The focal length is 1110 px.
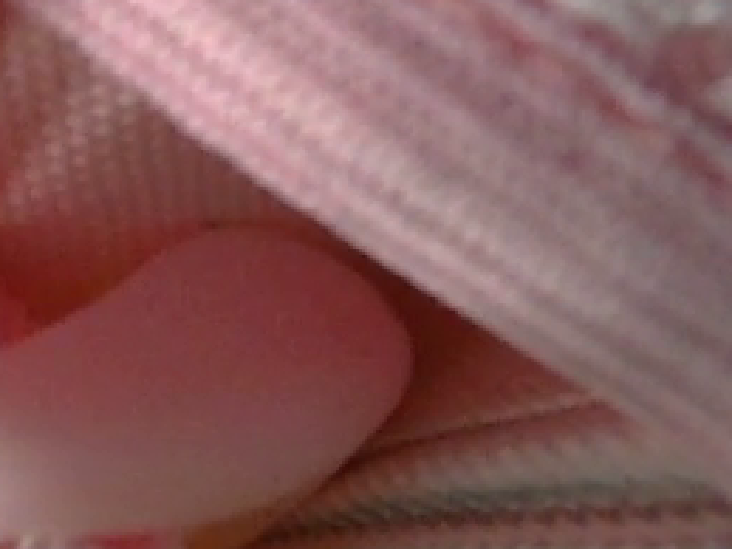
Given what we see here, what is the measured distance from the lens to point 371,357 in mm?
64

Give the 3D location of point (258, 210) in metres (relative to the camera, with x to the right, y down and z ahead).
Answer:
(-0.006, -0.004, 0.065)

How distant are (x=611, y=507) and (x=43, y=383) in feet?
0.109

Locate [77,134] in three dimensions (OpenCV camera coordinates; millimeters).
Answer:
(-17, -8, 62)

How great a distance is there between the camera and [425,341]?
0.222 feet

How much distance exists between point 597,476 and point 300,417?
0.018 m

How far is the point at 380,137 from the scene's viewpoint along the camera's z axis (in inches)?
2.14

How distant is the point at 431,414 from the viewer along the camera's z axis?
6.9cm

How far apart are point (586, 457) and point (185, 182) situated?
0.027 meters

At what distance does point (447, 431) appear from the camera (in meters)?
0.069

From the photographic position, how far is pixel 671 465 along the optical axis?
0.065 m

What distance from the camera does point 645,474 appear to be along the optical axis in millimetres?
66

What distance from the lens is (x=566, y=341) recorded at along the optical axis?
0.192 ft

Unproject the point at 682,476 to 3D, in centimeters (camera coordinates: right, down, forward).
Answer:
(1.7, 1.1, 6.5)

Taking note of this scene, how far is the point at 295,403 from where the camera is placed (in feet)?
0.201
